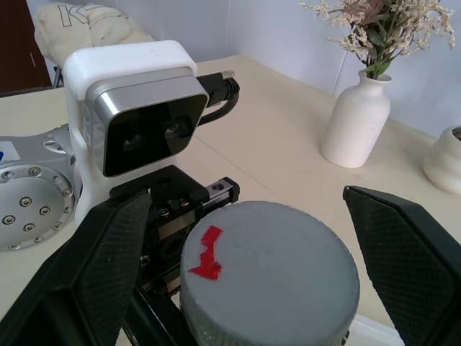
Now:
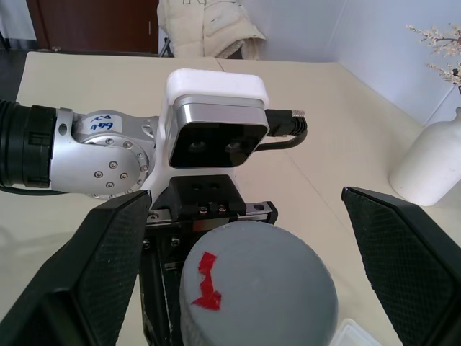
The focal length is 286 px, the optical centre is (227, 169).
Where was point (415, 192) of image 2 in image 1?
[346, 157]
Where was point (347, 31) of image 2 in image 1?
[240, 23]
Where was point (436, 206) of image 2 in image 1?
[367, 163]
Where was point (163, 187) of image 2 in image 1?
hidden
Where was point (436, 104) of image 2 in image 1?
[336, 73]
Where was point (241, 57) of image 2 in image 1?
hidden
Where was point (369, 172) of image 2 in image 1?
[302, 150]
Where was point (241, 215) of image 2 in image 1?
moved
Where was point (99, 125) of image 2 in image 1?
out of view
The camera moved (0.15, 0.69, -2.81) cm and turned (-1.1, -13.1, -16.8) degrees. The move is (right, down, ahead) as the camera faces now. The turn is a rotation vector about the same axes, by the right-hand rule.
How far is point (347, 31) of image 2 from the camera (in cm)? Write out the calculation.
In image 1: (240, 23)
Lens distortion: small
Corrected for the turn = (240, 23) rotated by (1.1, 13.1, 16.8) degrees = (353, 28)
Shift in x = 353 − 347 = 6 px, too small to triangulate
Depth by eye ≈ 79.0 cm
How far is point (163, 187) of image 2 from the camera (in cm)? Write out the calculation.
In image 1: hidden, so can't triangulate
Depth by eye ≈ 15.3 cm
